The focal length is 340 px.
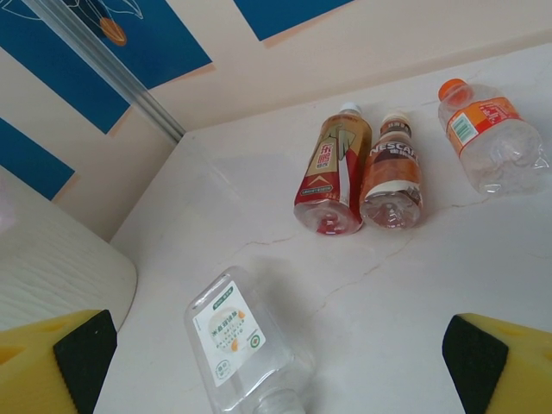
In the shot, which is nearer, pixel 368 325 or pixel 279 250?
pixel 368 325

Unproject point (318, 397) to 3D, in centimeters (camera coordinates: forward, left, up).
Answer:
(28.8, -3.8, -16.3)

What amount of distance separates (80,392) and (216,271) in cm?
38.8

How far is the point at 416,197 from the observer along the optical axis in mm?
302

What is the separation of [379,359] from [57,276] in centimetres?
40.3

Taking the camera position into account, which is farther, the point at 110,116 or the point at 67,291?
the point at 110,116

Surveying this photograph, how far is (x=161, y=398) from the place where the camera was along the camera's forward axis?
1.249 feet

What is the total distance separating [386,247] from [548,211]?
0.440ft

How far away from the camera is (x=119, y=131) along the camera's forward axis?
0.789m

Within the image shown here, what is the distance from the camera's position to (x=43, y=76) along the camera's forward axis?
675mm

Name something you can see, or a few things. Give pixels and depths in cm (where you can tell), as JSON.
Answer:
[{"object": "flat clear bottle", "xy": [237, 341]}, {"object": "red-labelled bottle", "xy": [332, 172], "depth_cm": 35.3}]

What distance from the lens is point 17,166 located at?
645 mm

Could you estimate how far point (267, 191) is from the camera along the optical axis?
0.508 meters

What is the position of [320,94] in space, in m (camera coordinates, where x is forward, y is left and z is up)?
(0.587, -0.080, 0.195)

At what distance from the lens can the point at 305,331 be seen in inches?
13.11

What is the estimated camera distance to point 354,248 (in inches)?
14.19

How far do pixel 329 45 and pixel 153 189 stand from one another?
482mm

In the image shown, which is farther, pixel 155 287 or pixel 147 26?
pixel 147 26
